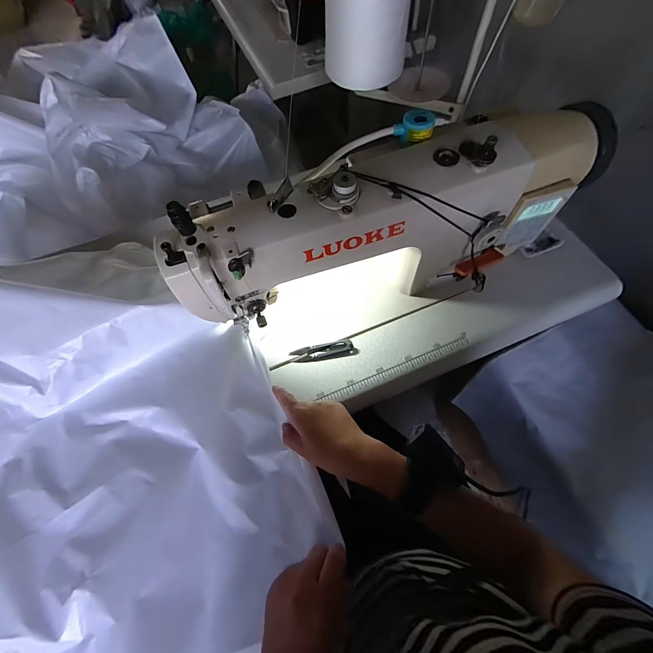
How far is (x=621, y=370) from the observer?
0.690 metres

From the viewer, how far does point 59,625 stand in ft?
1.126

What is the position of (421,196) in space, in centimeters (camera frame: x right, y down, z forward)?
(10.9, -14.9, 34.7)

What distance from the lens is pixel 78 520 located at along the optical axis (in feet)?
1.274

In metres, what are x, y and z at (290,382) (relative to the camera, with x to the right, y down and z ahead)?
(-0.056, 0.088, 0.476)

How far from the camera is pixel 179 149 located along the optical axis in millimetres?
1104

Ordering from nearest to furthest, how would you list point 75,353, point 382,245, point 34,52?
point 382,245 → point 75,353 → point 34,52

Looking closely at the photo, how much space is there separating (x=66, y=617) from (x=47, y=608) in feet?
0.090

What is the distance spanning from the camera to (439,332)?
510 mm

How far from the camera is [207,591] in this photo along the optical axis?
0.406 metres

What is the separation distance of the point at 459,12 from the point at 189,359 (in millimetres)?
1165

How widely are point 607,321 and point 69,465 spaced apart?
107.6cm

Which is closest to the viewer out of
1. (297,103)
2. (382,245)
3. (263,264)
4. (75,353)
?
(263,264)

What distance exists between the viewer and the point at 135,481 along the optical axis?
1.334 ft

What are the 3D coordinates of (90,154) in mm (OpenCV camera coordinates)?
(-595, -434, 763)

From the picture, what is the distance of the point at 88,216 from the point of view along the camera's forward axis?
739 mm

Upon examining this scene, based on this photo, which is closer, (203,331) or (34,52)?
(203,331)

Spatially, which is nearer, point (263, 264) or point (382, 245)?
point (263, 264)

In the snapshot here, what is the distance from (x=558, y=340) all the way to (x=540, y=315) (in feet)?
0.719

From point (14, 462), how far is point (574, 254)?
0.939 metres

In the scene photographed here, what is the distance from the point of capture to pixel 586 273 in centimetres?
53.3

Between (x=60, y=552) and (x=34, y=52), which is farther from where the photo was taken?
(x=34, y=52)

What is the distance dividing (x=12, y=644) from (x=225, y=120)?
1.411 metres
